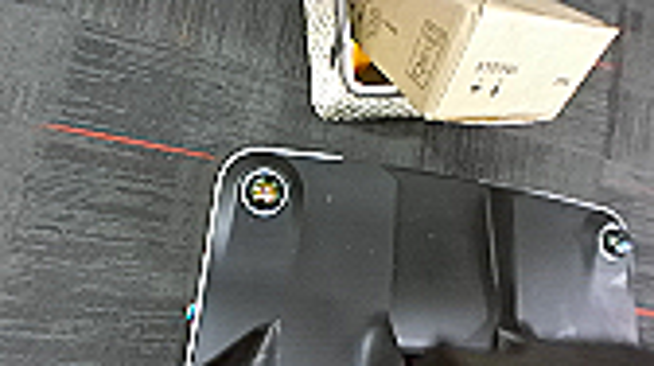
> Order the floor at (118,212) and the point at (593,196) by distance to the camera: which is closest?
Looks like the floor at (118,212).
